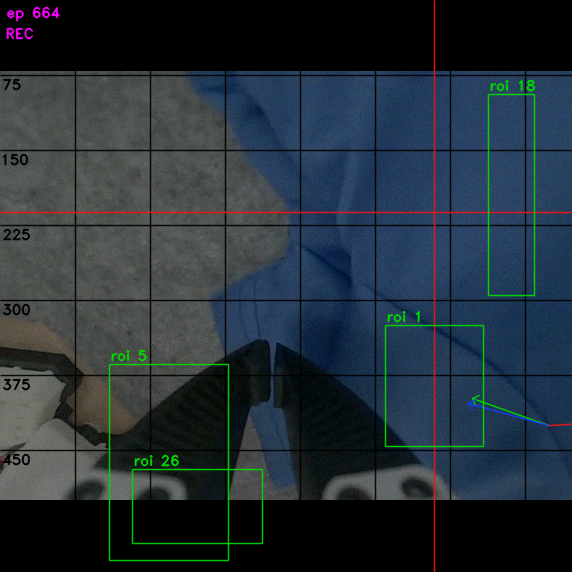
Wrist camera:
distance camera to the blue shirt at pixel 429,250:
11.7 cm.
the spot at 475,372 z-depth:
12.9 cm.
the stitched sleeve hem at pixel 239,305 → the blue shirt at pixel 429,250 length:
6.5 cm.
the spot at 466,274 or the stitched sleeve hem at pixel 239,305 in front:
The spot at 466,274.
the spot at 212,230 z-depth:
13.0 cm.
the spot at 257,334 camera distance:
14.5 cm.
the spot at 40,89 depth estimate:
11.4 cm.
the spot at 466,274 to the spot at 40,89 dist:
13.4 cm.
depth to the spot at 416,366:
13.0 cm.
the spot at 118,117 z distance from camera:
11.6 cm.
